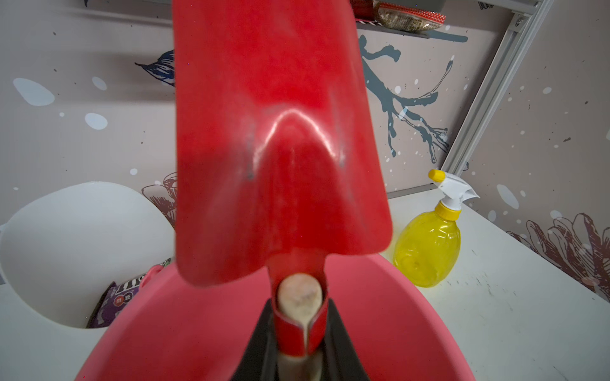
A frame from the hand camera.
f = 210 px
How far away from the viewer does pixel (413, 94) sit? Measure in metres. 0.519 metres
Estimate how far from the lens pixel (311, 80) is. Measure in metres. 0.074 metres
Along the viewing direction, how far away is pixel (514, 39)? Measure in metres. 0.475 metres
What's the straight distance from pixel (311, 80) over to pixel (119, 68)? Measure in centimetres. 35.0 centimetres
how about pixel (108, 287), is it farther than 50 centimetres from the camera No
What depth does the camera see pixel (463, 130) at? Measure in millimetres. 598 millimetres
